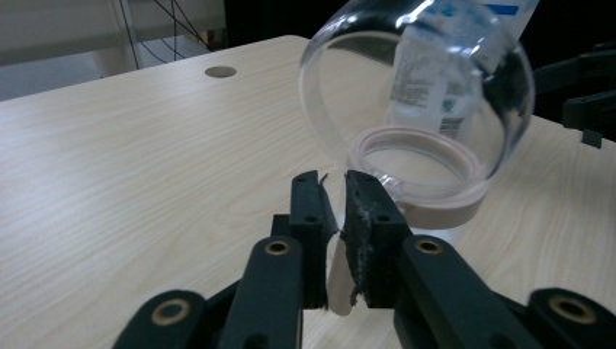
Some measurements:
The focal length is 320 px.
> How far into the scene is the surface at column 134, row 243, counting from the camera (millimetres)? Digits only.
234
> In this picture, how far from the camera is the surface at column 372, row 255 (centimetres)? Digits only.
7.9
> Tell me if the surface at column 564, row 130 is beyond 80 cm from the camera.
no
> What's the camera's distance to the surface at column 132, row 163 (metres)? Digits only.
0.305
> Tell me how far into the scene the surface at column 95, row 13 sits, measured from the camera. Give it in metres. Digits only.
1.256
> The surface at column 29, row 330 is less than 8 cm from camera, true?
no
